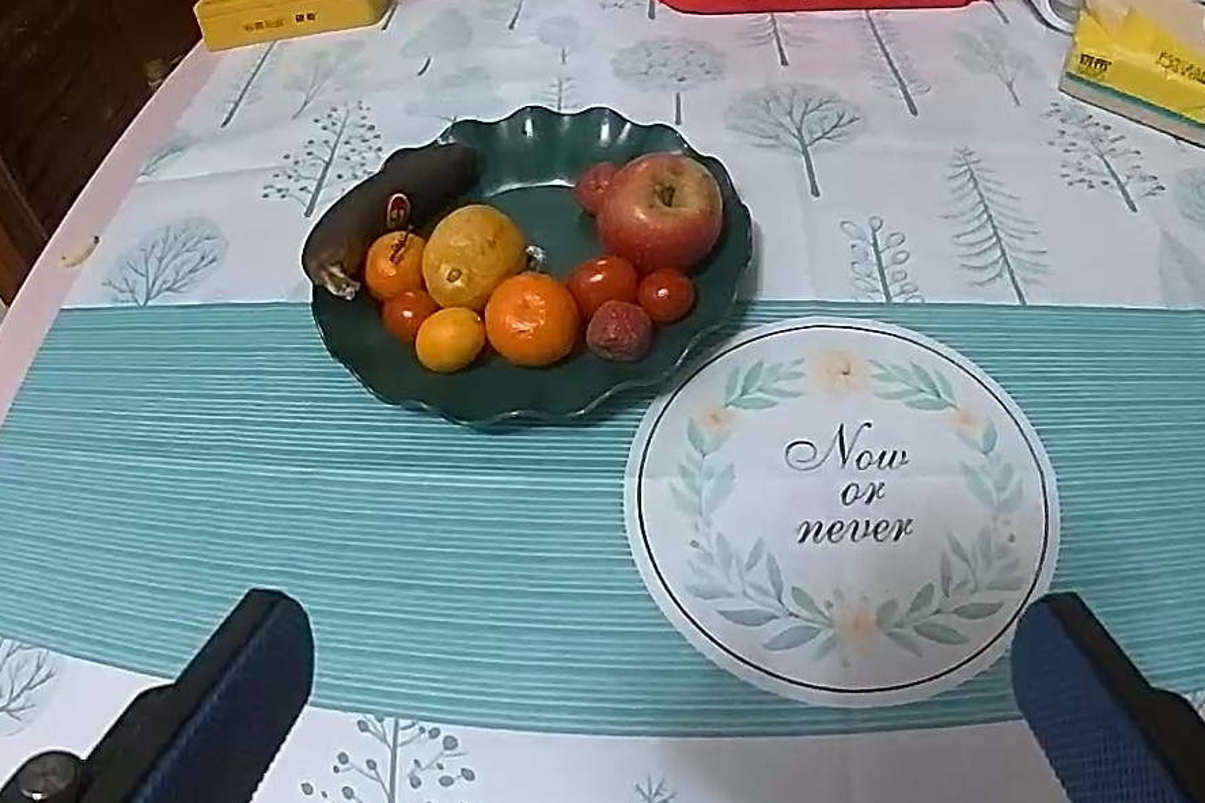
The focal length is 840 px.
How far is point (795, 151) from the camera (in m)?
0.530
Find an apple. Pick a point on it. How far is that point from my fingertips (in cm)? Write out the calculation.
Where the fingertips would meet: at (651, 581), depth: about 13.1 cm
Apple: at (660, 218), depth: about 41.3 cm
Forward = object depth - fingertip depth = 41.3 - 13.1 = 28.2 cm
Right of the fingertips: about 0.4 cm
Down from the fingertips: about -10.7 cm
Total distance = sqrt(forward^2 + right^2 + down^2) = sqrt(28.2^2 + 0.4^2 + (-10.7)^2) = 30.2 cm
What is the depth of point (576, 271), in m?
0.421
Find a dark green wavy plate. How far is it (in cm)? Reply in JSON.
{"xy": [540, 150], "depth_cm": 51.4}
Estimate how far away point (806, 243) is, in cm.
47.5
